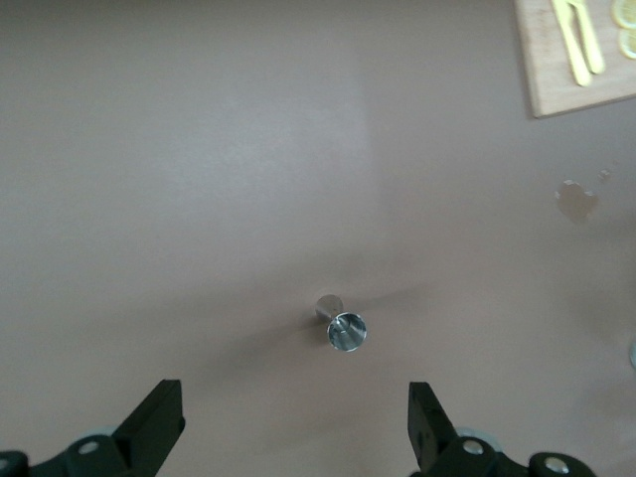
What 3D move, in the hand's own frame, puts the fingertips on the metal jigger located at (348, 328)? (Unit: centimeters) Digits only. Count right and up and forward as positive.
[+4.2, -6.7, +29.7]
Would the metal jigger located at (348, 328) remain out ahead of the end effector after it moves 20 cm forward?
Yes
